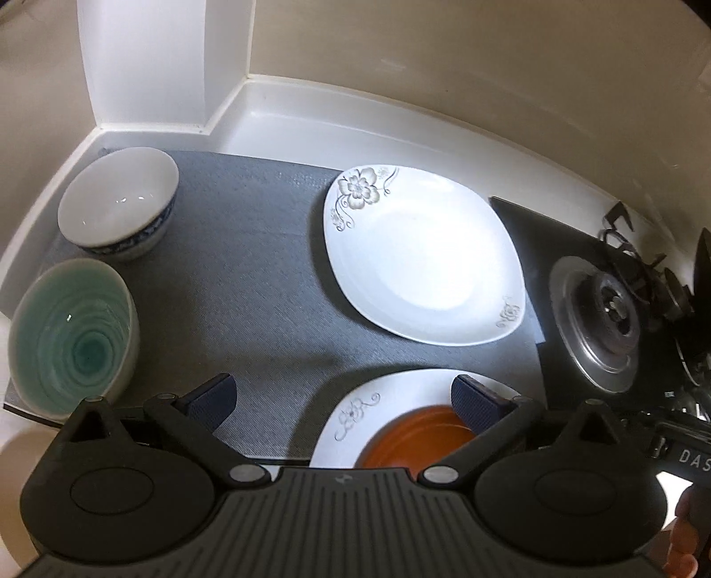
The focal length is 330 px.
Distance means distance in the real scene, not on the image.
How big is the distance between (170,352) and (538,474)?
254mm

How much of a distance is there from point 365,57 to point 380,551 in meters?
0.470

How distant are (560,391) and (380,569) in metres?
0.349

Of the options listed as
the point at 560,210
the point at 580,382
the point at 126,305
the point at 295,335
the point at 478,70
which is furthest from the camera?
the point at 560,210

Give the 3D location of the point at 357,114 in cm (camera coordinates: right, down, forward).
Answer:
(1.3, -25.6, 41.7)

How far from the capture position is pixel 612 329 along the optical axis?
1.013 ft

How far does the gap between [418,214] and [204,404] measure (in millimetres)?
316

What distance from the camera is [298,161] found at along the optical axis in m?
0.375

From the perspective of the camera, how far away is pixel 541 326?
1.088ft

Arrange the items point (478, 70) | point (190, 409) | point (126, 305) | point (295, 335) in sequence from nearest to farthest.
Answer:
point (190, 409)
point (126, 305)
point (295, 335)
point (478, 70)

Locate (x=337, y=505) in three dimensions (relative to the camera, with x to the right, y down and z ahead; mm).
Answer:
(-2, 38, 51)

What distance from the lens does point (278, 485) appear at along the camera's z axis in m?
0.056

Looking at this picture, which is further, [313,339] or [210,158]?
[210,158]

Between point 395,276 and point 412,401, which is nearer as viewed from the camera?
point 412,401

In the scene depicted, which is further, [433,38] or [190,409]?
[433,38]

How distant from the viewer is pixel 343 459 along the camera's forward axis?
207mm

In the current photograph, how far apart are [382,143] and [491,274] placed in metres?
0.239

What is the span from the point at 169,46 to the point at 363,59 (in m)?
0.250

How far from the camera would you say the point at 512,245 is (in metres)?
0.341

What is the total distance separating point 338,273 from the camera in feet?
0.881

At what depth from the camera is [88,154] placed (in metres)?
0.261

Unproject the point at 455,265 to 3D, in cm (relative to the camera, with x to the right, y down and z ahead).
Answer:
(11.3, -3.3, 33.7)

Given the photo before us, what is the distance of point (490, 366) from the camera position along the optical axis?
0.282 meters
